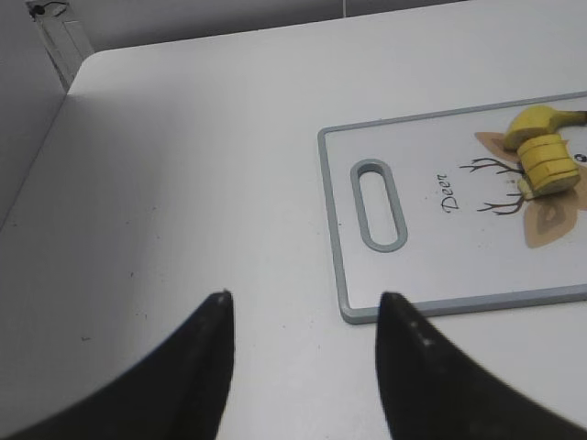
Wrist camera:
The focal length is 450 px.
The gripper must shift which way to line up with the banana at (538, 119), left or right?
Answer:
right
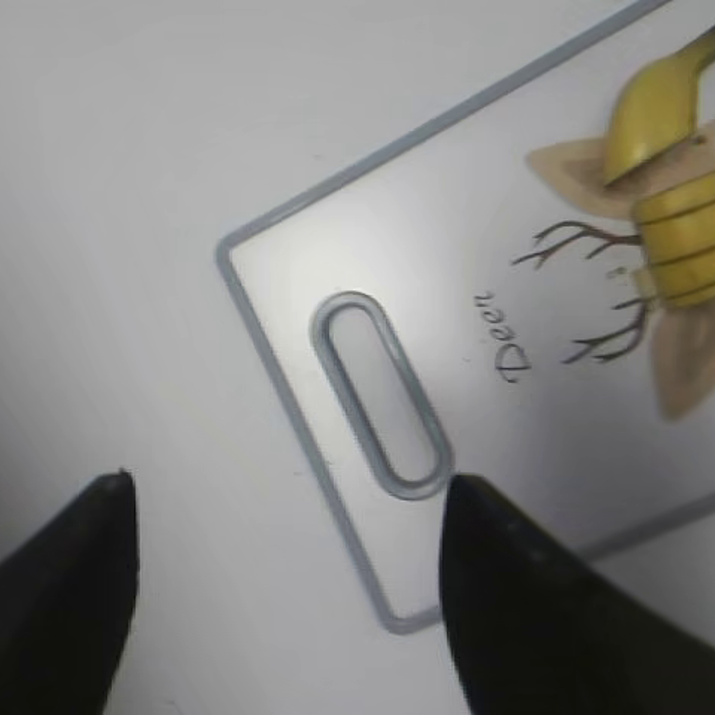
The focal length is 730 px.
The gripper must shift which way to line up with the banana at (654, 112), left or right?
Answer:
right
